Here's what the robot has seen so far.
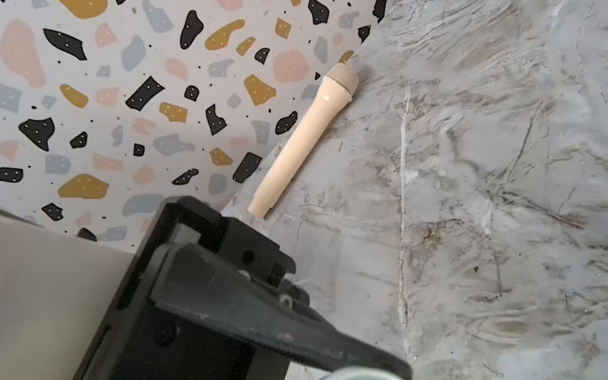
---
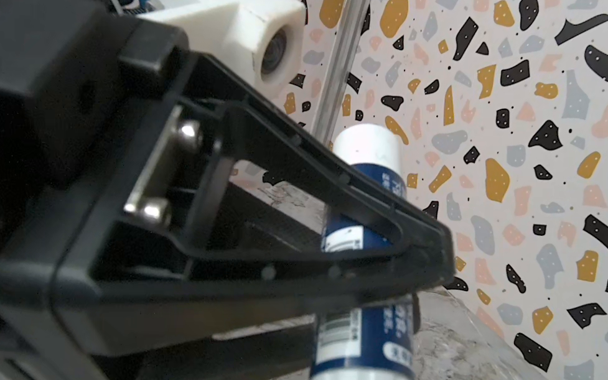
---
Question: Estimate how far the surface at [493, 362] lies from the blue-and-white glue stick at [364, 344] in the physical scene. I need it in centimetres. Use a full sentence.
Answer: The actual distance between the blue-and-white glue stick at [364, 344] and the surface at [493, 362] is close to 54.7cm.

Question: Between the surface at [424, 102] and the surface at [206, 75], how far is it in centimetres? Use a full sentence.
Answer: The distance separating the surface at [206, 75] and the surface at [424, 102] is roughly 64.4cm.

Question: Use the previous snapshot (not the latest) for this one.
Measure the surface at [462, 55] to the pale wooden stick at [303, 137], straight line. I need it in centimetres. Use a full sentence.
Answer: The real-world distance between the surface at [462, 55] and the pale wooden stick at [303, 137] is approximately 23.1cm.

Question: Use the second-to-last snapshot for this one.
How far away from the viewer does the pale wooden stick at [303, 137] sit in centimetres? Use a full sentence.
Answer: Along the camera's viewing axis, the pale wooden stick at [303, 137] is 59.2cm out.

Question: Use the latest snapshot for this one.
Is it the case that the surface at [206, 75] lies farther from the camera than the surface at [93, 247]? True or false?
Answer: true

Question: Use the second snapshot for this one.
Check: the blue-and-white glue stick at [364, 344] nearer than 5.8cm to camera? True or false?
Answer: false

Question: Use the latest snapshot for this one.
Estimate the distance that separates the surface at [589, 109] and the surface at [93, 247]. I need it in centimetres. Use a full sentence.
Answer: The 3D distance between the surface at [589, 109] and the surface at [93, 247] comes to 60.1cm.

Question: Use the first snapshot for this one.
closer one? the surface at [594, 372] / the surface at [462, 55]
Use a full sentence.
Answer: Checking the surface at [594, 372] against the surface at [462, 55], the one with less depth is the surface at [594, 372].

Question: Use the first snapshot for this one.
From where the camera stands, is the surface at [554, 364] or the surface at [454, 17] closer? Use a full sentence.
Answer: Looking at the surface at [554, 364] and the surface at [454, 17], what sits nearer the lens is the surface at [554, 364].

